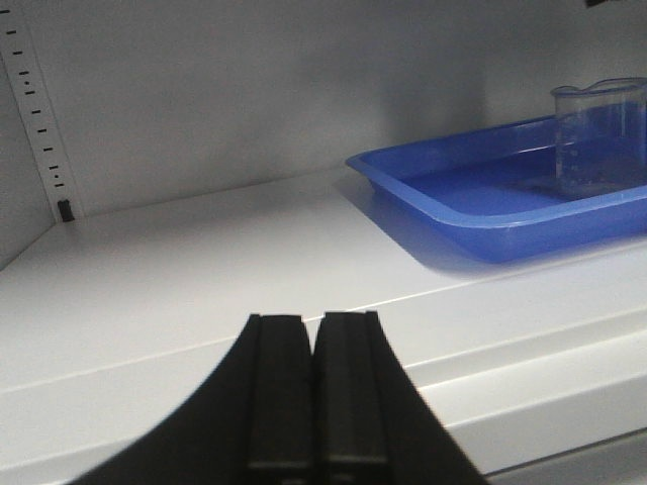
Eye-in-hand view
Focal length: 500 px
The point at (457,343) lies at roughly 8 in from the camera.
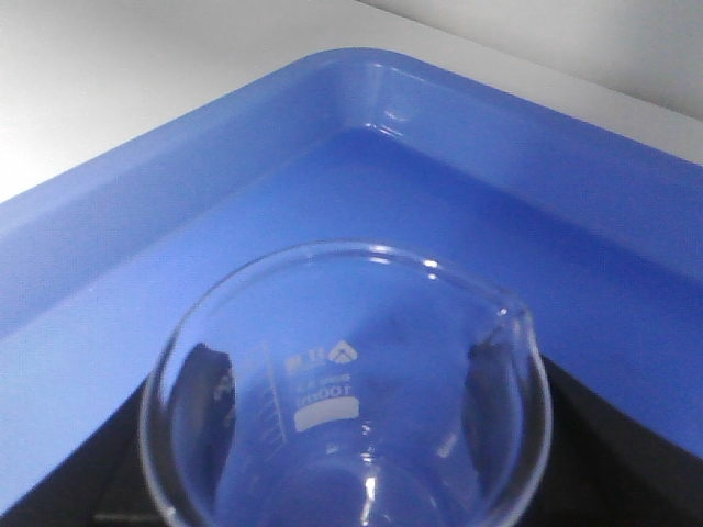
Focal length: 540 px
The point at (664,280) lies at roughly 8 in from the camera.
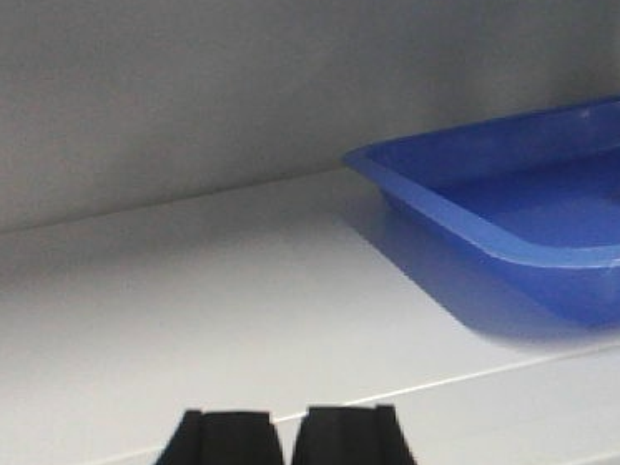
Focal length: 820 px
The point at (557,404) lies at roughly 9 in from the camera.
